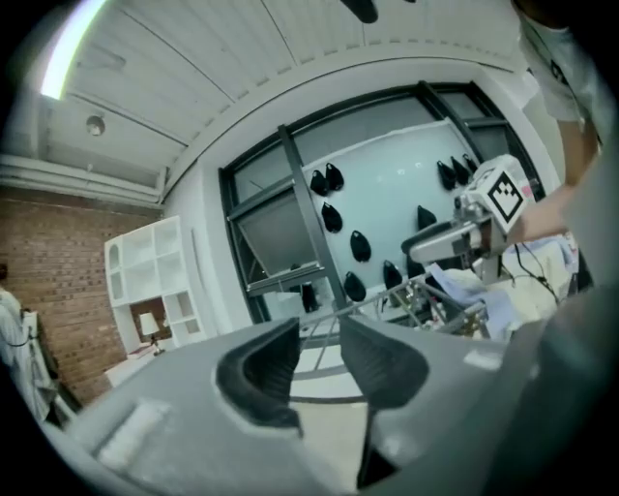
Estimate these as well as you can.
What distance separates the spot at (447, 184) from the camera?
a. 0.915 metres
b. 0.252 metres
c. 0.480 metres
a.
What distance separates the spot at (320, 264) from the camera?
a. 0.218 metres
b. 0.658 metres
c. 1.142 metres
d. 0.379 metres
c.
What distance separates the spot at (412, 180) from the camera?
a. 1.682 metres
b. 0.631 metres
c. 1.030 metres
c.
